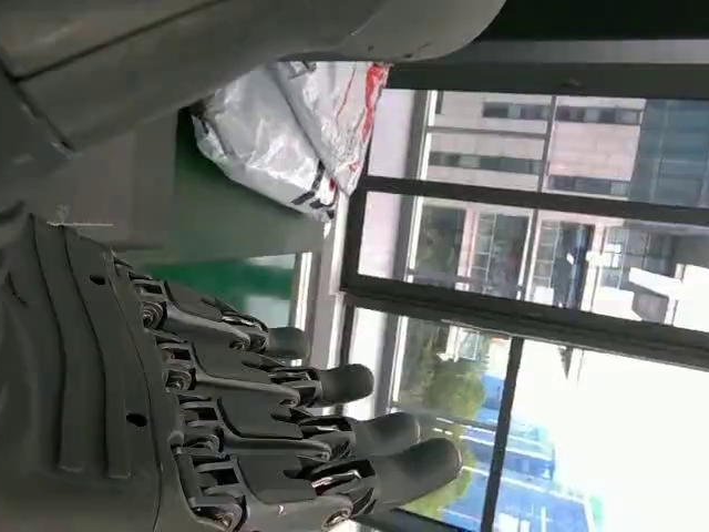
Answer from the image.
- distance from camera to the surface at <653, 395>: 2.28 m
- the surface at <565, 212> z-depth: 2.45 m
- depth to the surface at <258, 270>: 0.68 m
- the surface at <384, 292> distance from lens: 2.72 m
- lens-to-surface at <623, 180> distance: 2.36 m
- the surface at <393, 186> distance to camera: 2.75 m
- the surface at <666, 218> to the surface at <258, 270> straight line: 2.29 m
